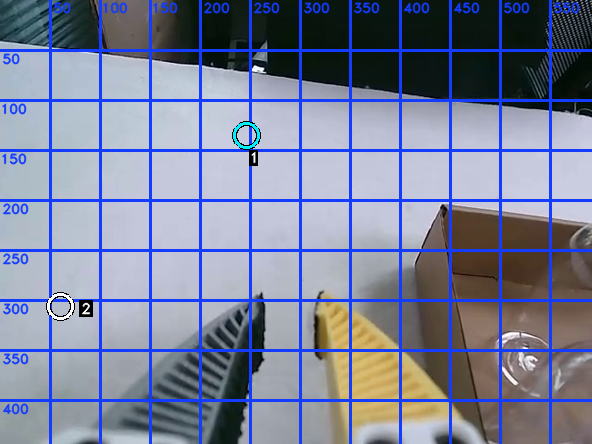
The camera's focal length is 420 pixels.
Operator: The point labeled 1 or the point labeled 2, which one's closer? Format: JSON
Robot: {"estimate": "point labeled 2"}
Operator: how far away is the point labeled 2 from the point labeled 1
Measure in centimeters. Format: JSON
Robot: {"estimate_cm": 19.6}
